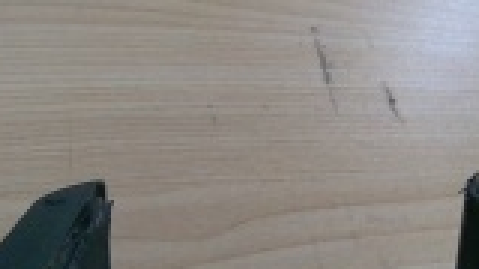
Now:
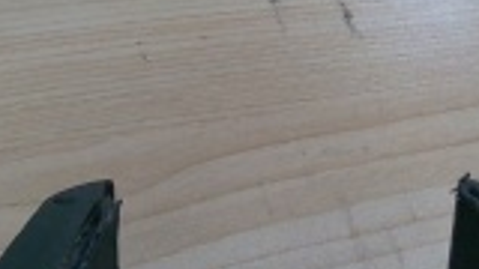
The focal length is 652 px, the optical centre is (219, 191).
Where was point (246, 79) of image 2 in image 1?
[303, 147]
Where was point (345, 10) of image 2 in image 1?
[390, 95]
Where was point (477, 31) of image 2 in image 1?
out of view
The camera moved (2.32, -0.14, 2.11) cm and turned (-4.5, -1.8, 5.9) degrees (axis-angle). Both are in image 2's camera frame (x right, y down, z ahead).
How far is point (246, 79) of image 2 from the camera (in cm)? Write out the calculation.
Same point in image 1: (303, 147)
Lens distortion: small
Without the rotation = (303, 147) rotated by (4.5, 1.8, -5.9) degrees = (317, 85)
Shift in x = 317 - 246 = 71 px
Pixels from centre = 317 - 219 = 98 px
Depth = (focal length · move right - pixels from centre · move ahead) / shift = (652 · 2.32 - 98 · 2.11) / 71 = (1512.64 - 206.78) / 71 = 1305.86 / 71 = 18.4 cm
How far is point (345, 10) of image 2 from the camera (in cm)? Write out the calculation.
Same point in image 1: (390, 95)
Lens distortion: small
Without the rotation = (390, 95) rotated by (4.5, 1.8, -5.9) degrees = (401, 22)
Shift in x = 401 - 345 = 56 px
Pixels from centre = 401 - 219 = 182 px
Depth = (focal length · move right - pixels from centre · move ahead) / shift = (652 · 2.32 - 182 · 2.11) / 56 = (1512.64 - 384.02) / 56 = 1128.62 / 56 = 20.2 cm
